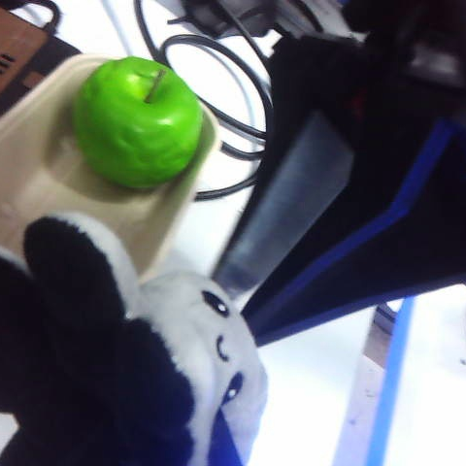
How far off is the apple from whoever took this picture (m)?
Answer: approx. 0.257 m
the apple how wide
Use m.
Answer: approx. 0.077 m
